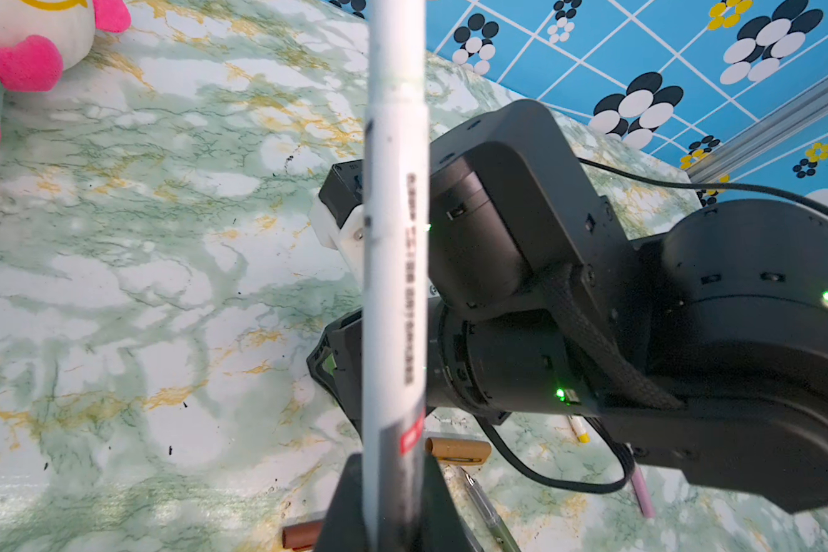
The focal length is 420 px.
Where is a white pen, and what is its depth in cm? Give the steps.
Pixel: (396, 212)
Endpoints: (364, 261), (427, 262)
Apparent span = √((427 − 364)² + (262 − 261)²) = 63 px
True span ≈ 1.0 cm
Depth = focal length × true span / apparent span = 420 × 1.0 / 63 = 6.7 cm
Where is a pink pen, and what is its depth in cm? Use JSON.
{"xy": [643, 494], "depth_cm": 40.0}
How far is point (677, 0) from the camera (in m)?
0.594
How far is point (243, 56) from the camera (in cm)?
42.9
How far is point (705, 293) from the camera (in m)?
0.132
